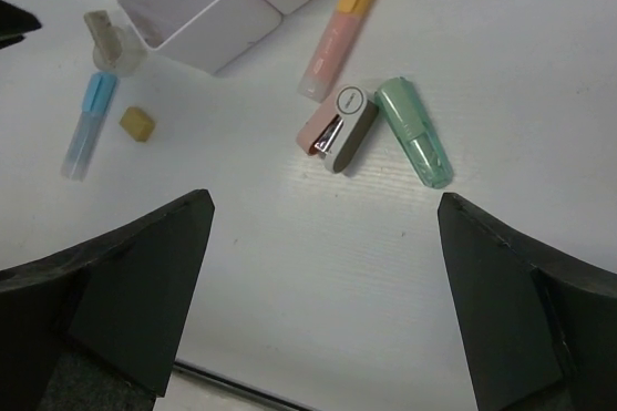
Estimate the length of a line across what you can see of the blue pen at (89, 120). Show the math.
True span ≈ 12.1 cm
Endpoints: (69, 178), (106, 73)
Apparent span = √((106 - 69)² + (178 - 73)²) = 111 px
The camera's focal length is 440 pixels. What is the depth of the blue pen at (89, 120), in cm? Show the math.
Depth = focal length × true span / apparent span = 440 × 12.1 / 111 = 48.0 cm
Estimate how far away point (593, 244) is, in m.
0.262
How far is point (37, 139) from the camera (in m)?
0.504
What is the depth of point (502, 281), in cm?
9.0
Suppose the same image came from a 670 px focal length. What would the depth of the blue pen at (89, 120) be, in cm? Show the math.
Depth = focal length × true span / apparent span = 670 × 12.1 / 111 = 73.0 cm
